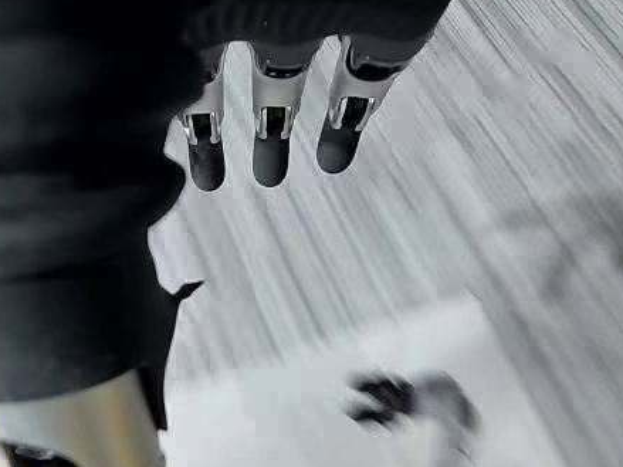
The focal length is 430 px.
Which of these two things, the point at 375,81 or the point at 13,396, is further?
the point at 375,81

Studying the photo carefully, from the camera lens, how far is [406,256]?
719 millimetres

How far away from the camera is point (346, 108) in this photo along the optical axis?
14.6cm

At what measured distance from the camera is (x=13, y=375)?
56 mm

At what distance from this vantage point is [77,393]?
61mm

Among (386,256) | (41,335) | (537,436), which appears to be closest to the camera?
(41,335)

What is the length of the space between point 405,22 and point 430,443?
48.6 centimetres

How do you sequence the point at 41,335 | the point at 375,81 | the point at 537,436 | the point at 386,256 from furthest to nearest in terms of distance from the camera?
1. the point at 386,256
2. the point at 537,436
3. the point at 375,81
4. the point at 41,335

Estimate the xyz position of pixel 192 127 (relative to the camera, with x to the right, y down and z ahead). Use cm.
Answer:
(-4.3, -3.9, 15.2)

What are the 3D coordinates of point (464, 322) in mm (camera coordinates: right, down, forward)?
(216, 129, 657)

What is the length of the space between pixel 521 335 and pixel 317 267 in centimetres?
34.1

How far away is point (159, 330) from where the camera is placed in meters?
0.072

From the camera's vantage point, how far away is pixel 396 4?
0.255ft

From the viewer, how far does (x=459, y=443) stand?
0.523 m

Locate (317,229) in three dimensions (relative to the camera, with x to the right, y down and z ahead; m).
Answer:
(0.008, -0.009, 0.816)

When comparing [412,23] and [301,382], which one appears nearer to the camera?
[412,23]

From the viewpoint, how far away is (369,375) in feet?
1.513

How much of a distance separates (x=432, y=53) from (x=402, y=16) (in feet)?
2.253

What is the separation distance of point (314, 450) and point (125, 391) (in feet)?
1.048

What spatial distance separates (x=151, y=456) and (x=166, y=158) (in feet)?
0.195

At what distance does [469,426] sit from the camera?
22.18 inches

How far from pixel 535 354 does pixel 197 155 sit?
23.05 inches
